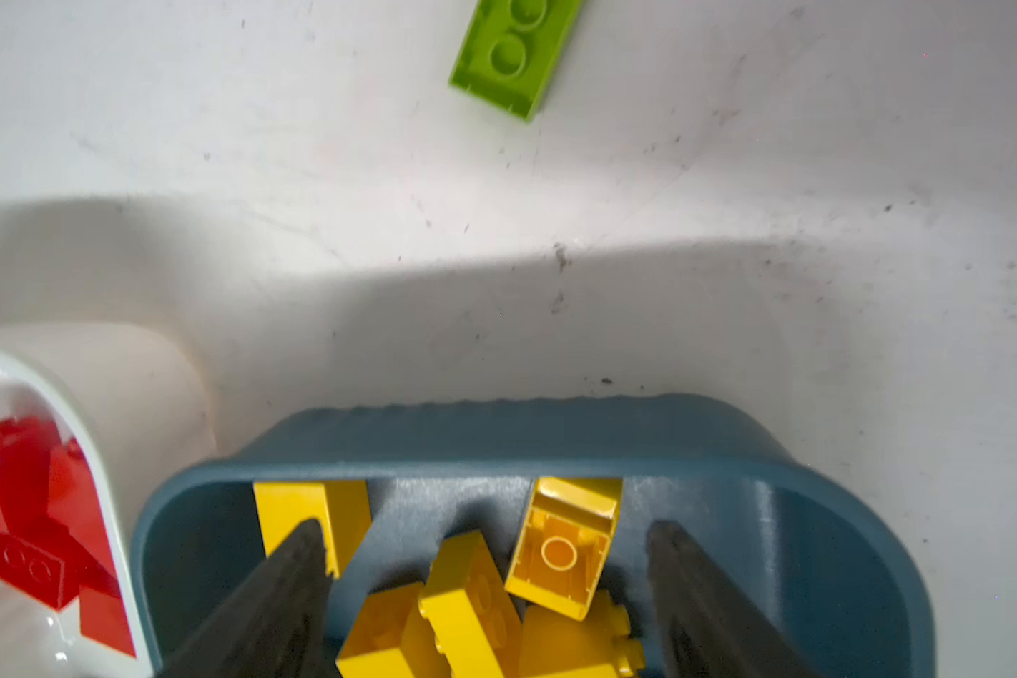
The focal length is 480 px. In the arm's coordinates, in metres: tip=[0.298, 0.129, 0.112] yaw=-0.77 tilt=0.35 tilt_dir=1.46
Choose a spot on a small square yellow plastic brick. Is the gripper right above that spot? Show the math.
Small square yellow plastic brick: at (394, 669)
Where the gripper would land: (529, 350)
Offset right in the picture: about -0.049 m
Offset up in the picture: about -0.120 m
Picture right, in the arm's axes = (cos(yaw), sin(yaw)) = (cos(-0.77), sin(-0.77)) = (0.718, -0.696)
Picture up, in the arm's axes = (-sin(yaw), cos(yaw)) = (0.696, 0.718)
Move = offset right * picture right + offset up * picture up = -0.049 * (0.718, -0.696) + (-0.120) * (0.696, 0.718) = (-0.119, -0.052) m
New position = tip + move = (0.298, 0.129) + (-0.119, -0.052) = (0.179, 0.077) m
Distance to move = sqrt((-0.119)^2 + (-0.052)^2) = 0.130 m
Lined up (within 0.02 m)? 0.130 >= 0.02, so no
